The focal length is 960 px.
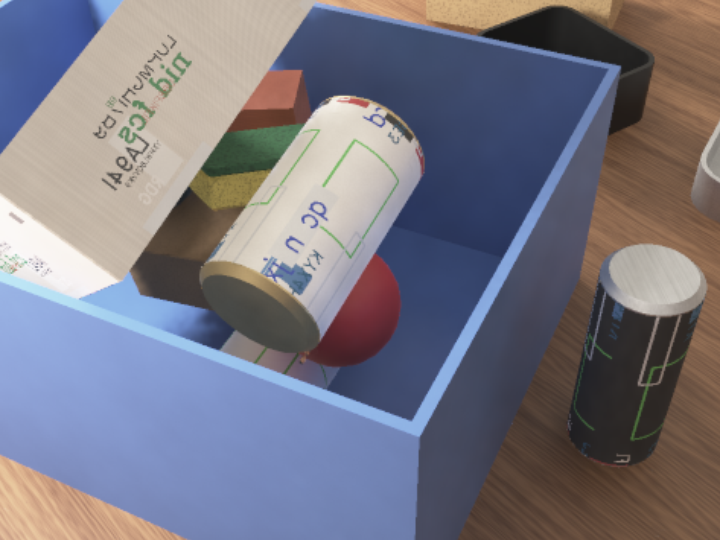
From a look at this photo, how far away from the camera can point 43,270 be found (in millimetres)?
430

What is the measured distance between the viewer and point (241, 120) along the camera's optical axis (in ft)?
2.047

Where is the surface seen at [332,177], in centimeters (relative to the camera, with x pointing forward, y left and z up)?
(45.7, 1.3, 4.4)

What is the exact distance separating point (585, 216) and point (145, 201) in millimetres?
324

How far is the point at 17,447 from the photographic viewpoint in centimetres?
55.9

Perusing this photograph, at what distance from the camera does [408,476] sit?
0.394 meters

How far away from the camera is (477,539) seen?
20.93 inches

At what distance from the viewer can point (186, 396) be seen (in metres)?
0.434

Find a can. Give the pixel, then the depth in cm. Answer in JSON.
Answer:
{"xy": [633, 352], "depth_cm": 49.6}

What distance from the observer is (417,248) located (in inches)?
27.85

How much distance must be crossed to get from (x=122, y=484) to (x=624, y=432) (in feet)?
0.924

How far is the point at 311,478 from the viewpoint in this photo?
430 mm

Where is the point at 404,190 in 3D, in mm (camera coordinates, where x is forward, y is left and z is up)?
(485, -22, 40)
